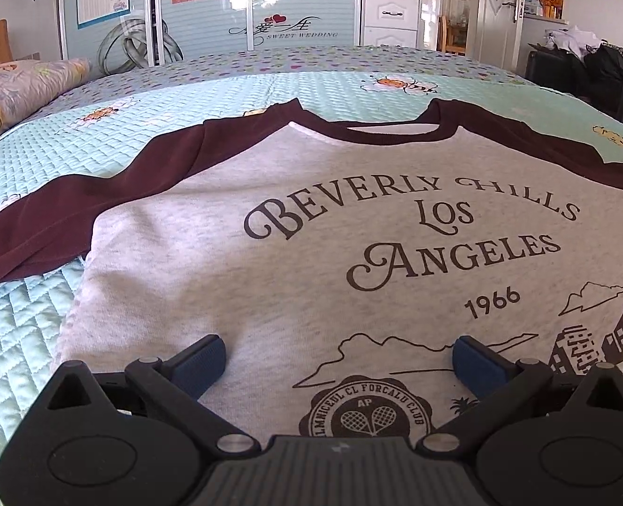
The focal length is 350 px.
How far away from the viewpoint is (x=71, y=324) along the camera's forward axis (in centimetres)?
12.8

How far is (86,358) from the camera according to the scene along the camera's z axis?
0.384ft

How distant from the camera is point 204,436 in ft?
0.202

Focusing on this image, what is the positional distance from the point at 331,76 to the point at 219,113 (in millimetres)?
285

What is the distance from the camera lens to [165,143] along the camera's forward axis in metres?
0.271

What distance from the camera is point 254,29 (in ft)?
6.207

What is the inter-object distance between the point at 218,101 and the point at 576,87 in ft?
5.636

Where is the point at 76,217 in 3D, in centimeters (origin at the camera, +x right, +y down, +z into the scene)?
(-17.1, -2.6, 21.2)

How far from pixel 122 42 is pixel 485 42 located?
9.082 feet

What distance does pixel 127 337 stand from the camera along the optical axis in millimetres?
128

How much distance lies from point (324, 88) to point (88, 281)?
49.1 centimetres

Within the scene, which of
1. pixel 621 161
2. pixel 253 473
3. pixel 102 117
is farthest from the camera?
pixel 102 117

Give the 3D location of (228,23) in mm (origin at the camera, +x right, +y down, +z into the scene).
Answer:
(-565, -1472, 1855)

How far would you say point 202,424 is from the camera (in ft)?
0.215

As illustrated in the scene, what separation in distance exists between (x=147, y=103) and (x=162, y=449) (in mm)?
620

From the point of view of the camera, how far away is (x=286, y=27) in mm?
1900

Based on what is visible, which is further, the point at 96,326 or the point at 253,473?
the point at 96,326

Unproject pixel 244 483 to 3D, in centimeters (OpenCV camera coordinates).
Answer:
(-1.2, 4.0, 5.0)

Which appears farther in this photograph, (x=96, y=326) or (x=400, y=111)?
(x=400, y=111)

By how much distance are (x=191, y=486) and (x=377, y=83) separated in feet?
2.046

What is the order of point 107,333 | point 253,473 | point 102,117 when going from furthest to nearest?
1. point 102,117
2. point 107,333
3. point 253,473

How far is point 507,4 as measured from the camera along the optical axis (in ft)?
5.844

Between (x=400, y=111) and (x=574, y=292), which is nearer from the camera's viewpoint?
(x=574, y=292)
